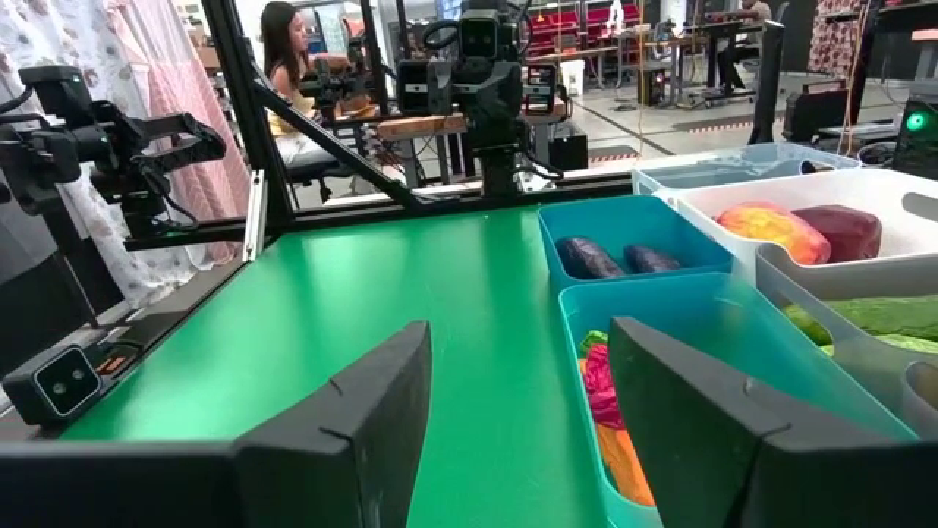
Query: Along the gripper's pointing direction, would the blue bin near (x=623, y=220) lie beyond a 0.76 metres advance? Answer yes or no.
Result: No.
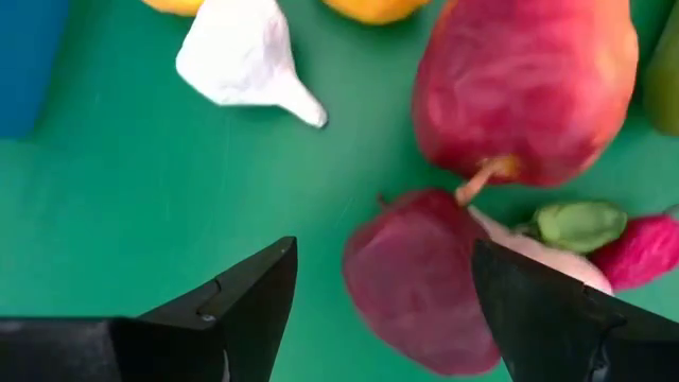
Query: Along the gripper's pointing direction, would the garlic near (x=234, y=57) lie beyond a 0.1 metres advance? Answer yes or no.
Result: No.
